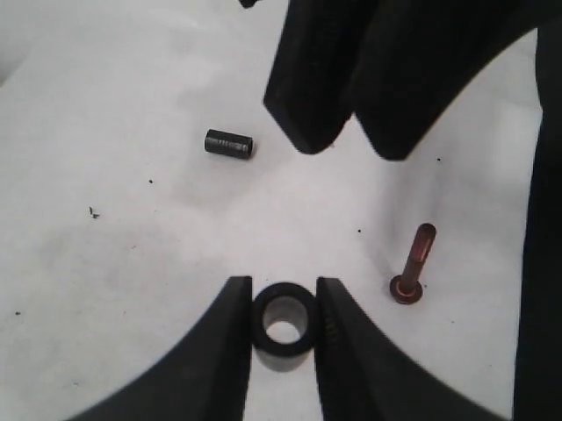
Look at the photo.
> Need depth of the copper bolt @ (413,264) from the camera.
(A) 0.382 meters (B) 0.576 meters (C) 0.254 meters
(C) 0.254 meters
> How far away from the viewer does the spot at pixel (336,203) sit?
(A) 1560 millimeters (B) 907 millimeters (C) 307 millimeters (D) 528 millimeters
(C) 307 millimeters
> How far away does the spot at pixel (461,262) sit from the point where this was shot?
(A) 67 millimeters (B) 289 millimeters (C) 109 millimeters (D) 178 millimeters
(B) 289 millimeters
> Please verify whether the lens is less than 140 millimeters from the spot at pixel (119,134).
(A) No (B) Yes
(A) No
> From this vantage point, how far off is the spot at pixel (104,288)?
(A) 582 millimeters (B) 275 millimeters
(B) 275 millimeters
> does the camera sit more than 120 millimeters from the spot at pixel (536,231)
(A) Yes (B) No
(A) Yes
